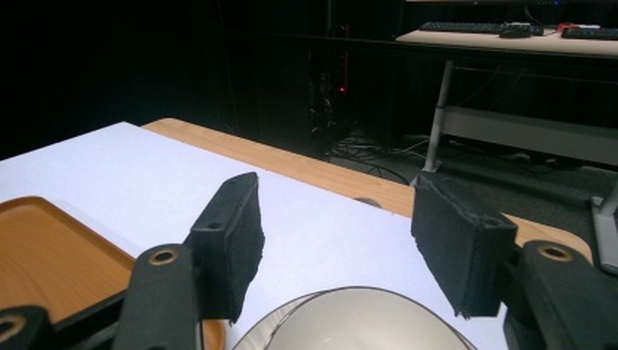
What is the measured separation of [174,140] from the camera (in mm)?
580

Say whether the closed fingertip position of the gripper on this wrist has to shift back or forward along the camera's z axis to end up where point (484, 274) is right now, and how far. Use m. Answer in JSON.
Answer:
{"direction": "back", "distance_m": 0.044}

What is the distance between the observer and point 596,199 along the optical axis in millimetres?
1430

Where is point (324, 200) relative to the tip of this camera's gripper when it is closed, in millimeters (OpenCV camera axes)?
(11, 26, 296)

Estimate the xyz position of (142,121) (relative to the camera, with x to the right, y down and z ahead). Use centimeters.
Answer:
(-66.7, -21.2, 126.4)

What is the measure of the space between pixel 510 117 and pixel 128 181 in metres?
1.54

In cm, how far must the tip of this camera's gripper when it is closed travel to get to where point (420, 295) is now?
21.4

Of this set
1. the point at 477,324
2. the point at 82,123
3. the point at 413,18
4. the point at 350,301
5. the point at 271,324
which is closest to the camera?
the point at 350,301

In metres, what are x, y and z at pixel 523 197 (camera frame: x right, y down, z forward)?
(1.054, 0.112, 1.539)

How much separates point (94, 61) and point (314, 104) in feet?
3.69

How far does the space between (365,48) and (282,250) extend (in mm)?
920

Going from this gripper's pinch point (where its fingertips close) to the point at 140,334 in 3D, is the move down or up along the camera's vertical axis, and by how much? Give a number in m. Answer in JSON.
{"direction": "down", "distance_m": 0.016}

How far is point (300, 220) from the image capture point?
0.38m

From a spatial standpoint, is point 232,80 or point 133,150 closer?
point 133,150

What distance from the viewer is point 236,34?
4.409 ft

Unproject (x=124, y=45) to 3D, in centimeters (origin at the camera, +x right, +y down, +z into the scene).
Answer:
(-66.4, -46.5, 113.5)

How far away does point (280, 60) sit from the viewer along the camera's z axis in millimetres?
1543

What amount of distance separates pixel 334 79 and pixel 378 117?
46.4cm

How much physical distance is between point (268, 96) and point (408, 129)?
0.88 metres

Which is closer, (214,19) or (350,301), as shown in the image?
(350,301)

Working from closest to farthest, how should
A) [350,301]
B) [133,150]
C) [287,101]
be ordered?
[350,301] < [133,150] < [287,101]

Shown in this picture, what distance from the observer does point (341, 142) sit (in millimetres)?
2097

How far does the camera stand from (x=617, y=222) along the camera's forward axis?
51.47 inches

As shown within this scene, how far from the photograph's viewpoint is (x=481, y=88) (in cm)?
154.3

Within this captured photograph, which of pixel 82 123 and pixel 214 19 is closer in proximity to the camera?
pixel 82 123

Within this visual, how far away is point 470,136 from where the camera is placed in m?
1.54

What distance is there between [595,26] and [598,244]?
0.79 m
